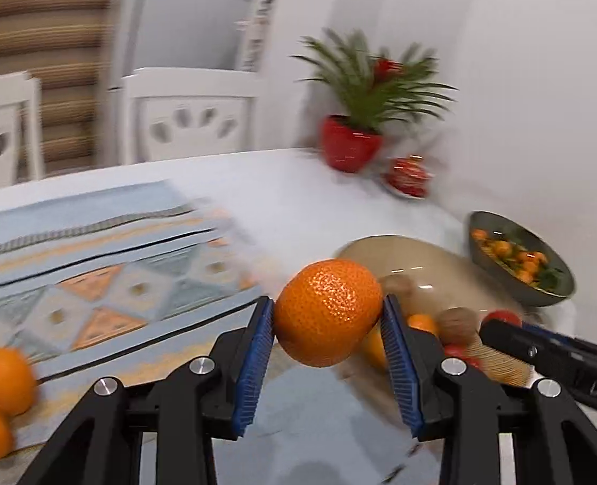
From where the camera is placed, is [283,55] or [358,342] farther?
[283,55]

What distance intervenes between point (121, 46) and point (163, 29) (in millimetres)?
154

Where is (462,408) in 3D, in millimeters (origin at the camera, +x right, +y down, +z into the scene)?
(36, 38, 61)

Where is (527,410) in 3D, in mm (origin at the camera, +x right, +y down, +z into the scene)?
(56, 43, 60)

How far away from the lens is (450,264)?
439 millimetres

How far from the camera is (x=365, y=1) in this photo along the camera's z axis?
66.4 centimetres

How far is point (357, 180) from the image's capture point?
758 millimetres

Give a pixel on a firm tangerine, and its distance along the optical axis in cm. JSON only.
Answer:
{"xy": [328, 319], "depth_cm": 10.7}

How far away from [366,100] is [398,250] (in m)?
0.402

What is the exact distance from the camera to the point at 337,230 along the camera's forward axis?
55.6cm

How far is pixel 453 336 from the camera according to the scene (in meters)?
0.357

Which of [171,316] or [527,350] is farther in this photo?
[171,316]

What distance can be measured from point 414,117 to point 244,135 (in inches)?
17.28

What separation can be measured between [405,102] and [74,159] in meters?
1.680

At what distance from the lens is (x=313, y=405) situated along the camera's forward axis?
0.274 metres

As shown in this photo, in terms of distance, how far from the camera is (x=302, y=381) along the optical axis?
29.3cm

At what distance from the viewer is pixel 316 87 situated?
75.8 centimetres

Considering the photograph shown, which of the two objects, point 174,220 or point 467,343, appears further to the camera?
point 174,220
